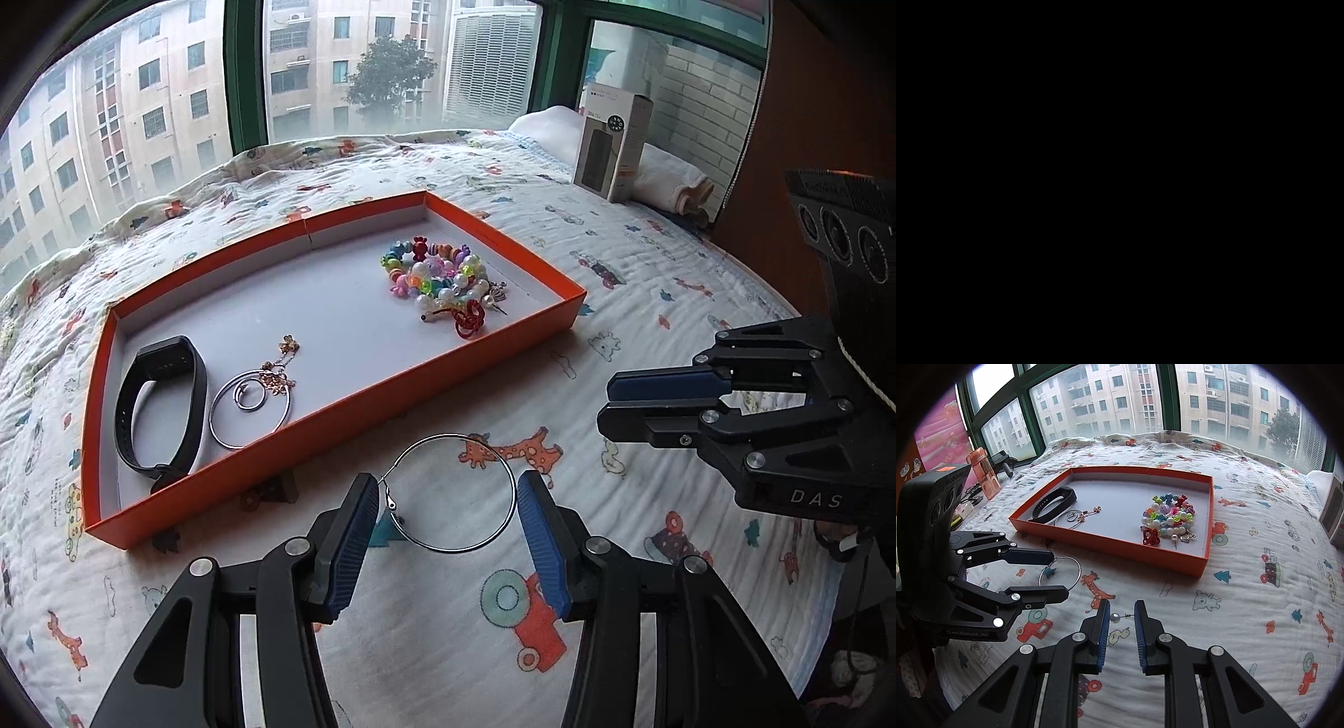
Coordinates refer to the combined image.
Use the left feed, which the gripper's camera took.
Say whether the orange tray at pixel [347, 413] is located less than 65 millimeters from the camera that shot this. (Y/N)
N
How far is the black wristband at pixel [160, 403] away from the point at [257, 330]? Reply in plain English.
The distance is about 79 millimeters.
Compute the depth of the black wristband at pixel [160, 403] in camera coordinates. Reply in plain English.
152 millimeters from the camera.
